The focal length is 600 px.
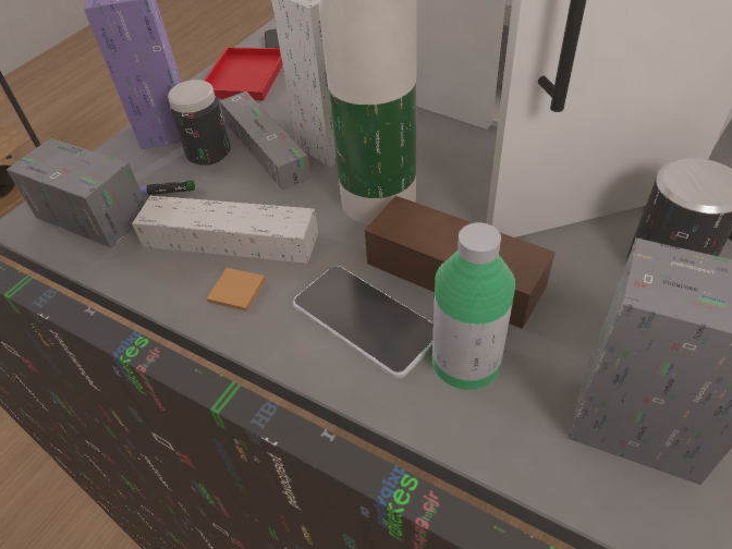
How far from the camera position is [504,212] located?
2.030 ft

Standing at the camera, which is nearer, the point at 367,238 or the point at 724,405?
the point at 724,405

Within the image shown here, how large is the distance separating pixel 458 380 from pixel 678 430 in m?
0.17

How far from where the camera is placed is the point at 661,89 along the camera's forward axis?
55.8cm

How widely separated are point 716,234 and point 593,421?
0.21m

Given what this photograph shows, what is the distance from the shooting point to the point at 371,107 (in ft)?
1.86

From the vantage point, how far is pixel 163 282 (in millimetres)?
640

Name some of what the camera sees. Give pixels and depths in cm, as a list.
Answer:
- box [690,357]: 37.5 cm
- marker [168,187]: 73.4 cm

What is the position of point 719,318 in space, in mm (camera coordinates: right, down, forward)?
(205, 26, 354)

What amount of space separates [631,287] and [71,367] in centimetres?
38.5

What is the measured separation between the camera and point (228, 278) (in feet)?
2.07

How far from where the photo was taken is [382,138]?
0.59 metres

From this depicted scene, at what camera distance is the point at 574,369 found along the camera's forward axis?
538mm

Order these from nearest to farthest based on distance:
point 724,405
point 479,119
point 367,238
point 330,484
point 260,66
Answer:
point 330,484, point 724,405, point 367,238, point 479,119, point 260,66

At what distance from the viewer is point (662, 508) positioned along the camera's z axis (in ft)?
1.49

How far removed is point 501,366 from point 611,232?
0.22 meters

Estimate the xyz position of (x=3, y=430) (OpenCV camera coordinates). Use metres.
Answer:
(-0.971, 0.419, 1.574)
